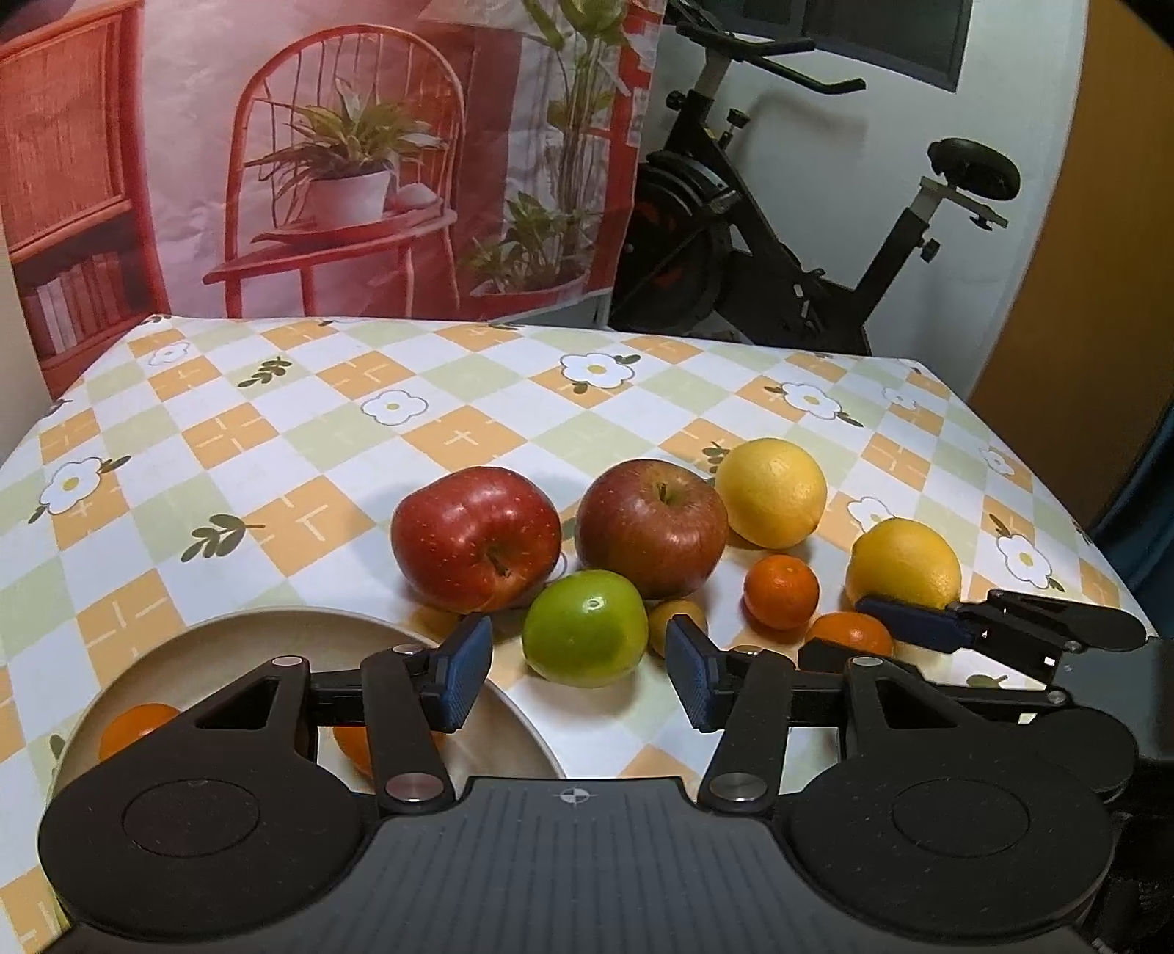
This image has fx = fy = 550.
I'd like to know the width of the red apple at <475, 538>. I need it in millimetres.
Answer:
Probably around 65 mm.
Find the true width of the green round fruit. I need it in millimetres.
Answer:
Around 46 mm across.
